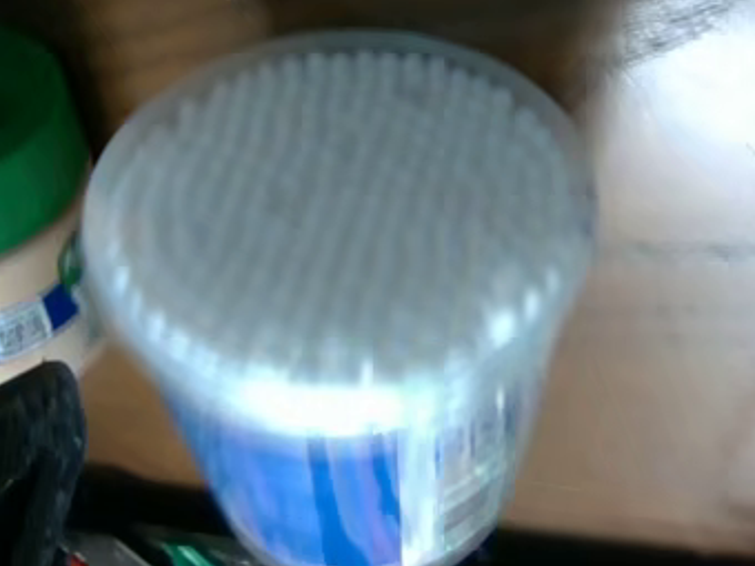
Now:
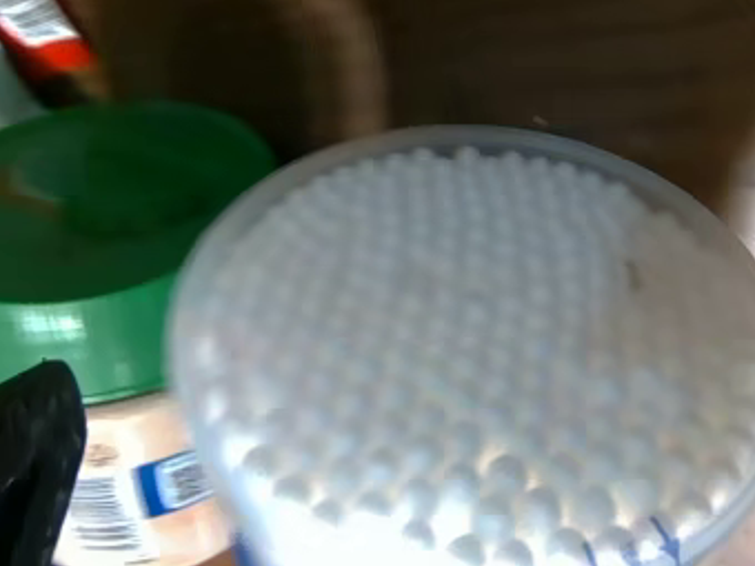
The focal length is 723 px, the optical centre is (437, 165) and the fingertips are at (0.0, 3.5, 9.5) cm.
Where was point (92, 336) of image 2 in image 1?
out of view
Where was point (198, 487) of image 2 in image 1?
[27, 334]
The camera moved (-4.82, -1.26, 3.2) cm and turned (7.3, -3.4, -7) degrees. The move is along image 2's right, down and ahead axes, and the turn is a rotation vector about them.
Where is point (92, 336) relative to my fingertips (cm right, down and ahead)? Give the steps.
Same point in image 1: out of view, so can't triangulate
Depth by eye ~ 11.4 cm
Right of the camera = (x - centre x) * depth / focal length = (92 - 437) * 11.4 / 723 = -5.4 cm
Down from the camera = (y - centre y) * depth / focal length = (336 - 165) * 11.4 / 723 = 2.7 cm
From the fingertips = (right, down, depth) - fingertips = (-5.4, 2.7, 11.4) - (0.0, 3.5, 9.5) = (-5.4, -0.8, 1.9) cm
Between the fingers? no
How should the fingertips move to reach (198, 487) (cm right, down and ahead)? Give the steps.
Same point in image 1: (27, 334)
Lens distortion: small
Without the rotation = (27, 334) rotated by (-7.3, 3.4, 7) degrees = (46, 377)
Parallax in x = 46 - 198 = -152 px
Pixels from centre = 46 - 437 = -391 px
Depth = (focal length * move right - pixels from centre * move ahead) / parallax = (723 * (-4.82) - (-391) * 3.2) / (-152) = (-3484.86 - (-1251.2)) / (-152) = -2233.66 / (-152) = 14.7 cm
Right of the camera = (x - centre x) * depth / focal length = (198 - 437) * 14.7 / 723 = -4.9 cm
Down from the camera = (y - centre y) * depth / focal length = (487 - 165) * 14.7 / 723 = 6.5 cm
From the fingertips = (right, down, depth) - fingertips = (-4.9, 6.5, 14.7) - (0.0, 3.5, 9.5) = (-4.9, 3.0, 5.2) cm
Between the fingers? no
